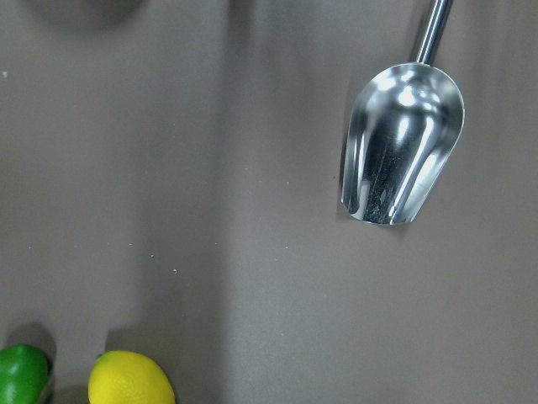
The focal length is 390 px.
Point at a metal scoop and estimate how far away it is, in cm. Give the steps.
Pixel: (406, 125)
Endpoints: (364, 88), (457, 138)
Size in the image = √((457 - 364)² + (138 - 88)²) = 106 px
Real size ≈ 9.2 cm
Depth = focal length · real size / size in the image = 390 · 9.2 / 106 = 33.8 cm
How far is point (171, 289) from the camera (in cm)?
38.7
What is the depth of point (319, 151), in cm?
38.0
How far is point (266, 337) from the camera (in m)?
0.387
